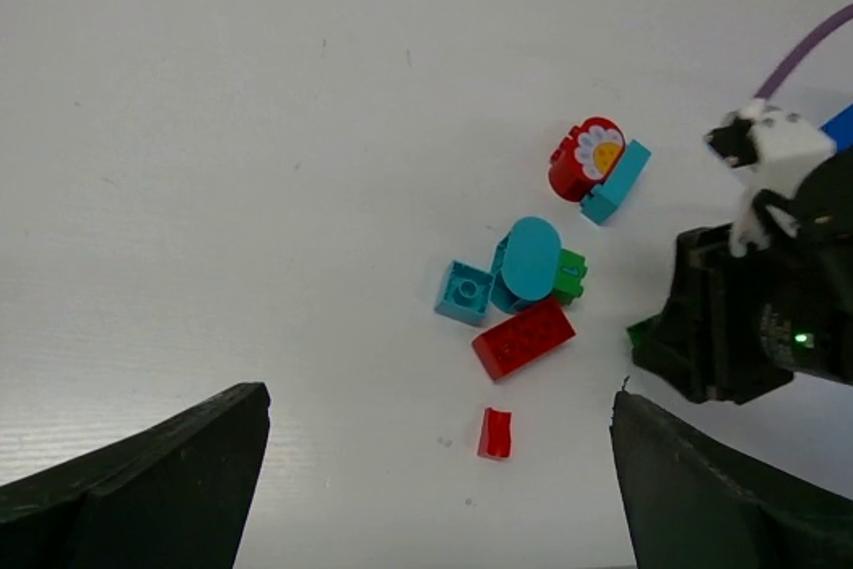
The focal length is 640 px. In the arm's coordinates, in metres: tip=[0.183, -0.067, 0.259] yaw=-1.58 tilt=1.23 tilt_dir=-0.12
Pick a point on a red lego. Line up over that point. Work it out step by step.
Red lego: pixel (535, 330)
Spot straight below the gripper: (320, 490)
Offset right in the picture ~ 0.132 m
Offset up in the picture ~ 0.107 m
Picture right, in the arm's axes = (cos(yaw), sin(yaw)) = (cos(-1.58), sin(-1.58)) = (-0.009, -1.000)
Picture up, in the arm's axes = (-sin(yaw), cos(yaw)) = (1.000, -0.009)
Move = offset right * picture right + offset up * picture up = 0.132 * (-0.009, -1.000) + 0.107 * (1.000, -0.009) = (0.106, -0.133) m
Goal = tip + move = (0.183, -0.067) + (0.106, -0.133) = (0.289, -0.200) m
Length of the move = sqrt(0.106**2 + (-0.133)**2) = 0.170 m
Lined up to begin with (within 0.02 m)? 0.170 >= 0.02, so no
